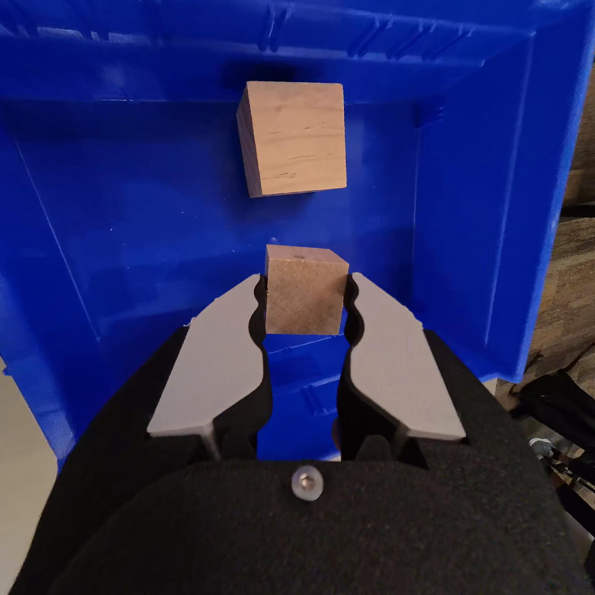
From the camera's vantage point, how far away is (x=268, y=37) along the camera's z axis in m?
0.118

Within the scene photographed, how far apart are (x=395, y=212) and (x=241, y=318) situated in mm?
187

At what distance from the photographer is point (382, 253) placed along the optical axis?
0.236 meters

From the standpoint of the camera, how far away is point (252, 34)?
0.381ft

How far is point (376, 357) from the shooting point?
0.080m

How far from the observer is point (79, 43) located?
11.1cm

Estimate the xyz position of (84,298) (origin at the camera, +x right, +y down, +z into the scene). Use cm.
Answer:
(-13.7, 0.1, 17.7)

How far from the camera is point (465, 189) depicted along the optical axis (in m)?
0.187

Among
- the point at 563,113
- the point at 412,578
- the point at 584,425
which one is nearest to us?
the point at 412,578

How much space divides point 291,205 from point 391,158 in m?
0.091

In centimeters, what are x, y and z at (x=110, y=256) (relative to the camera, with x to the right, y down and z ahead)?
(-11.9, -2.6, 17.5)

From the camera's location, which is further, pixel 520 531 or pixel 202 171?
pixel 202 171

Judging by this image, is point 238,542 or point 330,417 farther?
point 330,417

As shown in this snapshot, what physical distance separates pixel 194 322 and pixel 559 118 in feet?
0.665

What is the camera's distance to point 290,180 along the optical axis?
0.146 meters

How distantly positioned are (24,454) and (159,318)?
13.8 cm

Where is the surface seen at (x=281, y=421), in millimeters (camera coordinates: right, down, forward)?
(-9, 78, 168)

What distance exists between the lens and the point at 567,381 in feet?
5.354

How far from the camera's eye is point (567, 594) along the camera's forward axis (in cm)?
3.8

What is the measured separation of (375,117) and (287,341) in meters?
0.190

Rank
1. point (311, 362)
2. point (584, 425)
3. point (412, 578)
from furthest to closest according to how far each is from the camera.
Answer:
point (584, 425) → point (311, 362) → point (412, 578)

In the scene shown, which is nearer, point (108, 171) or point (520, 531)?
point (520, 531)

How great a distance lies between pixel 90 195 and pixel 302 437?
0.626 feet
